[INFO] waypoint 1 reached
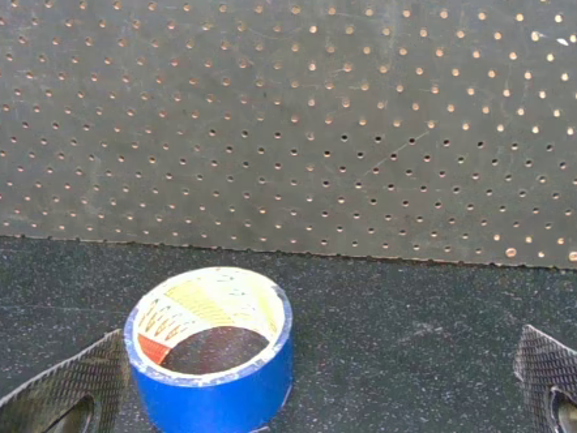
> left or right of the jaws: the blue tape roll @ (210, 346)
Left.
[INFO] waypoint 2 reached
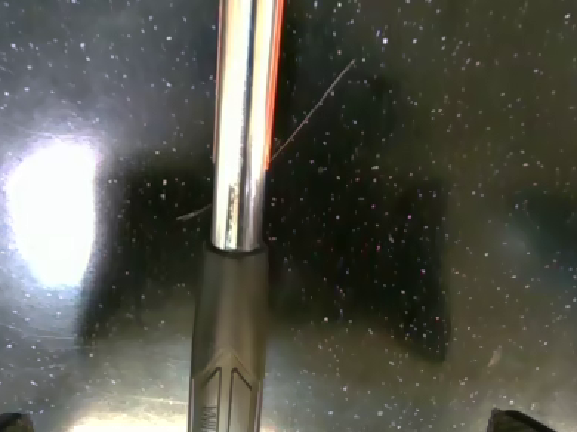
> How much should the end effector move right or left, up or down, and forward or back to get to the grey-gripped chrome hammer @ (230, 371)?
Left by 0.007 meters, up by 0.009 meters and forward by 0.005 meters.
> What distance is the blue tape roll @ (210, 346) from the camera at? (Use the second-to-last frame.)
0.284 meters.
